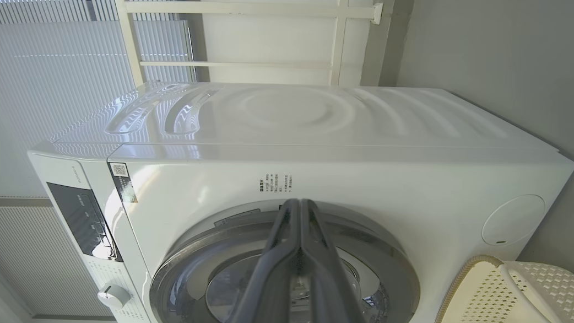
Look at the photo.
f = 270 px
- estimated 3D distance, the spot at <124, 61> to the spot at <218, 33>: 37 centimeters
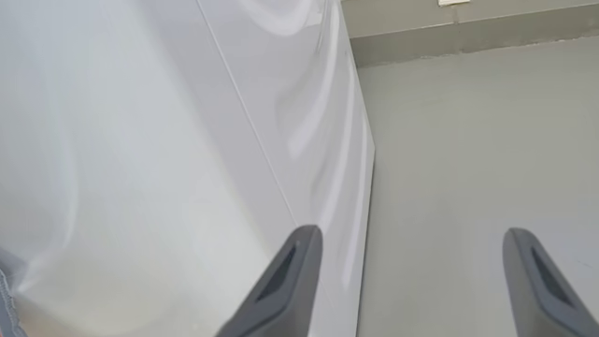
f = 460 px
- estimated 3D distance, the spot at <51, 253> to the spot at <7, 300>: 7 centimeters
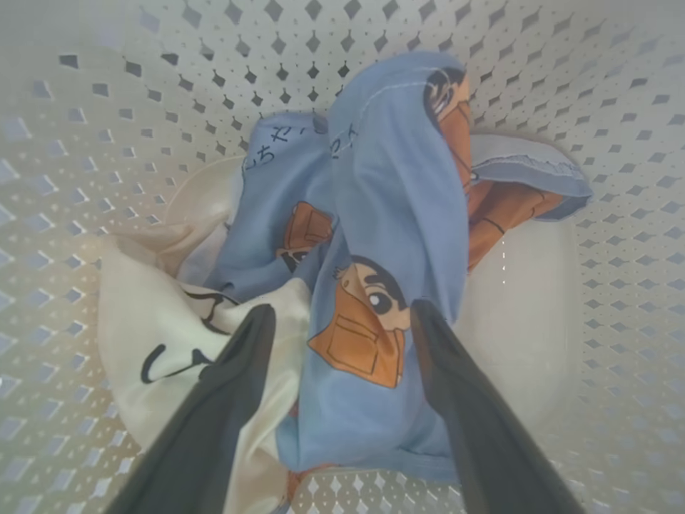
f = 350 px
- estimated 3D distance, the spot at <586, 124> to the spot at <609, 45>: 4 centimeters
